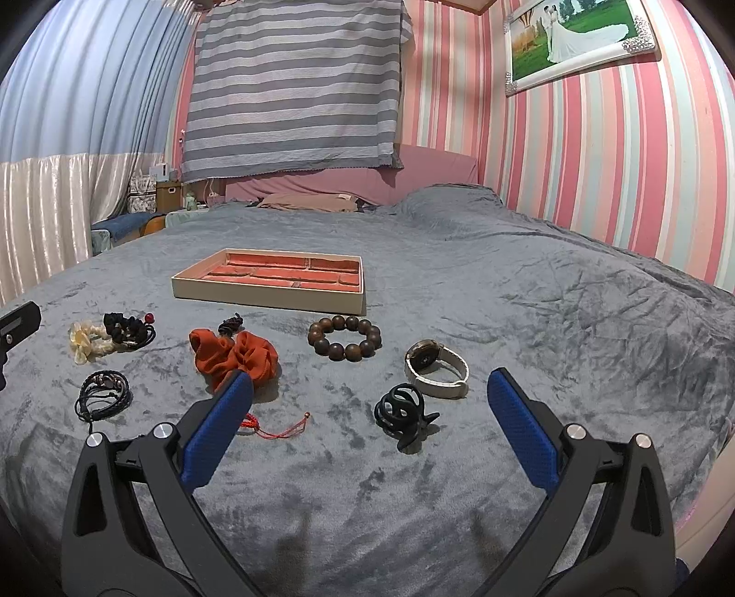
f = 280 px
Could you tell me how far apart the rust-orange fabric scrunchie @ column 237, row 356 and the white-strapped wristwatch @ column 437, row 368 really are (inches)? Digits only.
9.0
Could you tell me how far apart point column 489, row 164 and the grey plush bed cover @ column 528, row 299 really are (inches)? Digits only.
74.0
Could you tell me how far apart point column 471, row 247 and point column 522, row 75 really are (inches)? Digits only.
61.3
